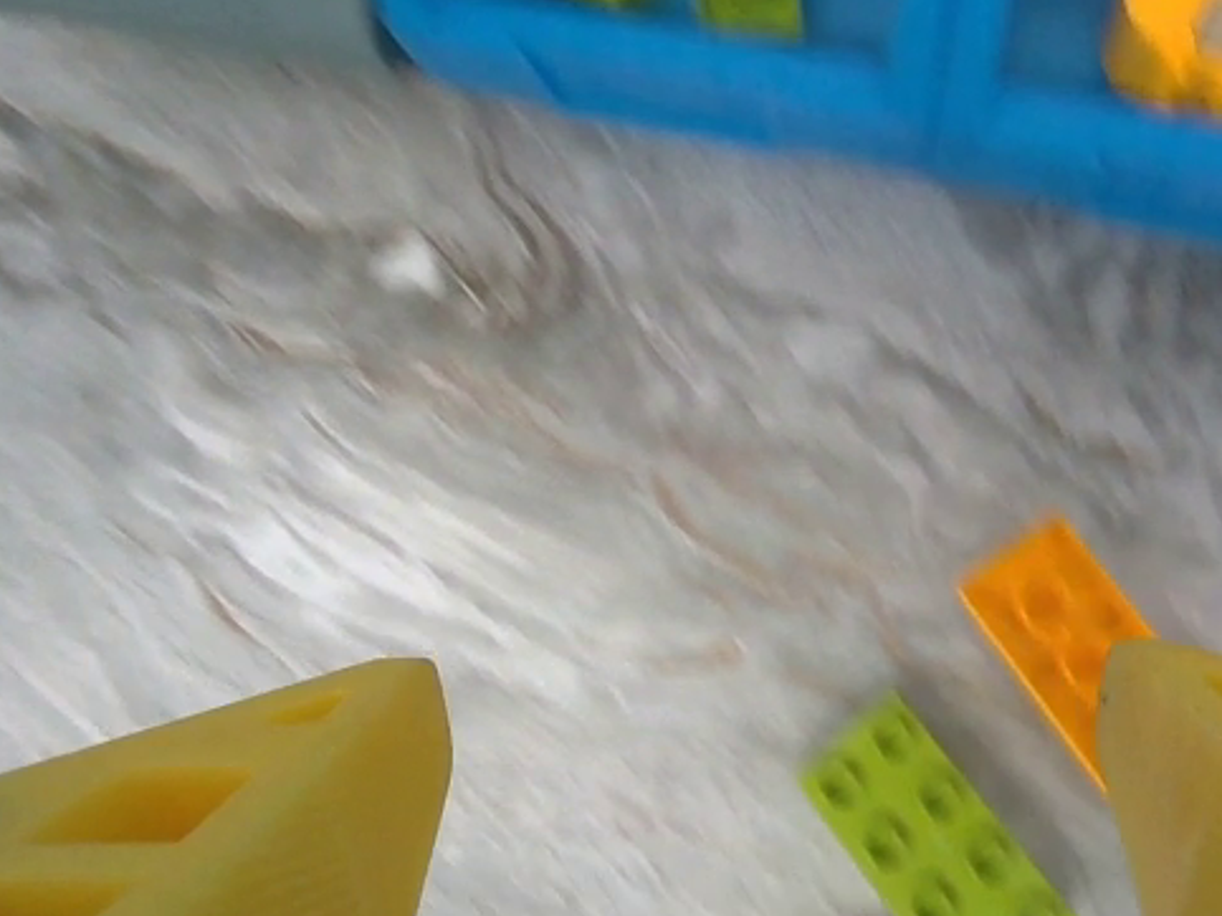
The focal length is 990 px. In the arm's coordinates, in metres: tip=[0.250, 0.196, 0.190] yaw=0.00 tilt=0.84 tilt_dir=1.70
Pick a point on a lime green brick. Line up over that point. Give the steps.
Lime green brick: at (934, 816)
Going straight down, the gripper lands at: (862, 710)
Error right in the image ≈ 0.016 m
Error up in the image ≈ -0.023 m
Image right, in the arm's axes = (cos(yaw), sin(yaw)) = (cos(0.00), sin(0.00)) = (1.000, 0.000)
Image up, in the arm's axes = (-sin(yaw), cos(yaw)) = (0.000, 1.000)
Move = error right × image right + error up × image up = 0.016 × (1.000, 0.000) + (-0.023) × (0.000, 1.000) = (0.016, -0.023) m
New position = tip + move = (0.250, 0.196) + (0.016, -0.023) = (0.266, 0.173) m
Length of the move = √(0.016² + (-0.023)²) = 0.028 m
Already lined up (within 0.02 m)? 0.028 ≥ 0.02, so no
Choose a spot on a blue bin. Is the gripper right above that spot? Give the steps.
Blue bin: at (707, 56)
Going straight down, the gripper lands at: (862, 710)
Error right in the image ≈ -0.028 m
Error up in the image ≈ 0.156 m
Image right, in the arm's axes = (cos(yaw), sin(yaw)) = (cos(0.00), sin(0.00)) = (1.000, 0.000)
Image up, in the arm's axes = (-sin(yaw), cos(yaw)) = (0.000, 1.000)
Move = error right × image right + error up × image up = -0.028 × (1.000, 0.000) + 0.156 × (0.000, 1.000) = (-0.028, 0.156) m
New position = tip + move = (0.250, 0.196) + (-0.028, 0.156) = (0.222, 0.352) m
Length of the move = √((-0.028)² + 0.156²) = 0.158 m
Lined up (within 0.02 m)? 0.158 ≥ 0.02, so no
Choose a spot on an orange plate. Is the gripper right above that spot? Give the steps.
Orange plate: at (1061, 613)
Going straight down, the gripper lands at: (862, 710)
Error right in the image ≈ 0.049 m
Error up in the image ≈ 0.020 m
Image right, in the arm's axes = (cos(yaw), sin(yaw)) = (cos(0.00), sin(0.00)) = (1.000, 0.000)
Image up, in the arm's axes = (-sin(yaw), cos(yaw)) = (0.000, 1.000)
Move = error right × image right + error up × image up = 0.049 × (1.000, 0.000) + 0.020 × (0.000, 1.000) = (0.049, 0.020) m
New position = tip + move = (0.250, 0.196) + (0.049, 0.020) = (0.299, 0.216) m
Length of the move = √(0.049² + 0.020²) = 0.053 m
Lined up (within 0.02 m)? 0.053 ≥ 0.02, so no
